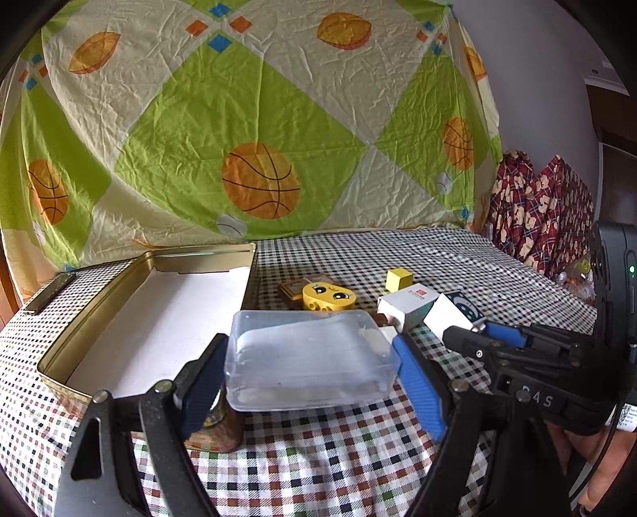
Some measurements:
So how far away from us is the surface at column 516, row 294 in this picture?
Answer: 30.8 cm.
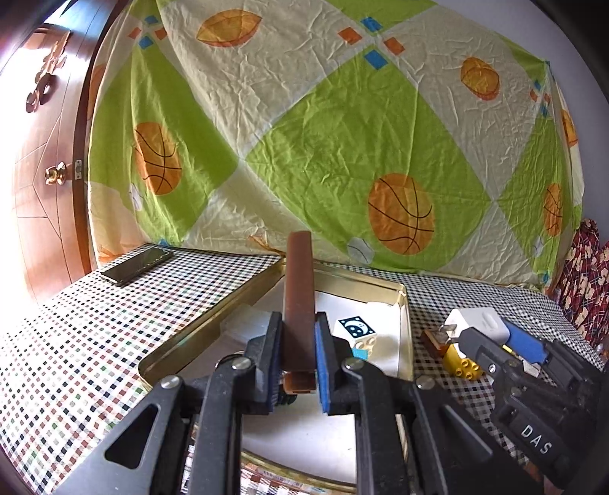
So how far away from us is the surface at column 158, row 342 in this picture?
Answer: 22.1 cm.
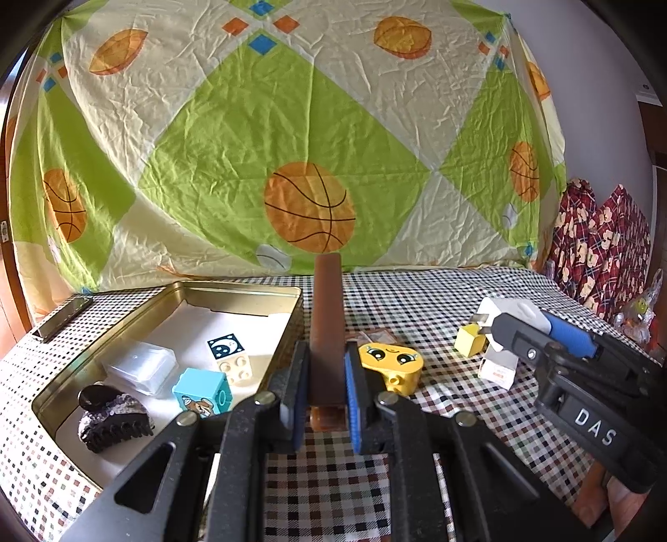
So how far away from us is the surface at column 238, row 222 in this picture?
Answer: 40.0 cm.
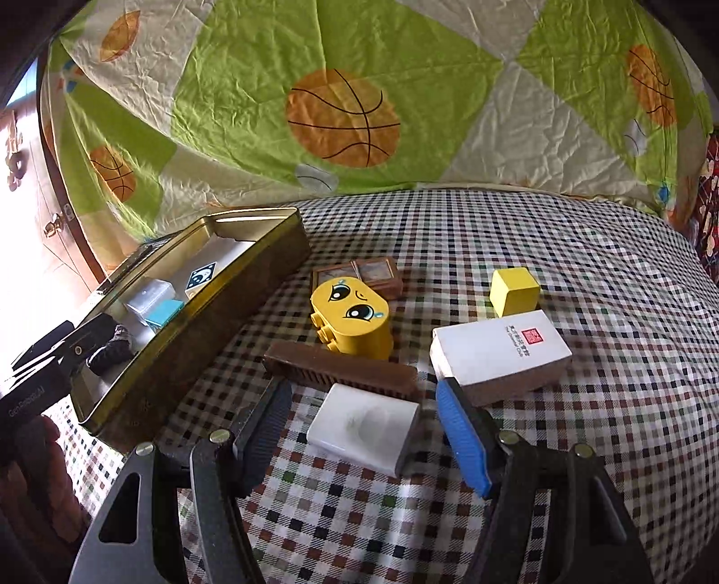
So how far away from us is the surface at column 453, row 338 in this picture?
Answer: 14.5 cm.
